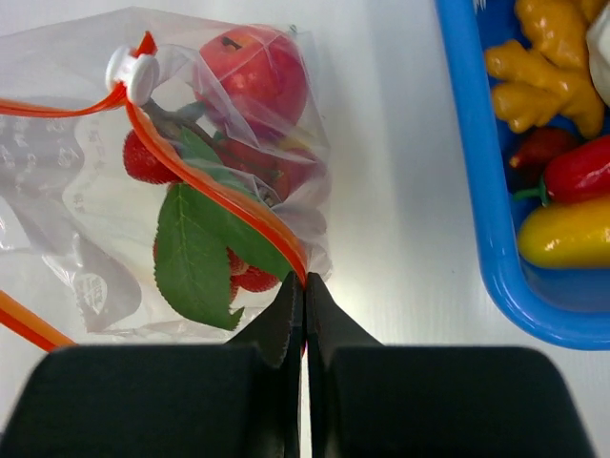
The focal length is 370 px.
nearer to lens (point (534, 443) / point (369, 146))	point (534, 443)
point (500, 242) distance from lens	18.7 centimeters
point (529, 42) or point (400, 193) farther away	point (400, 193)
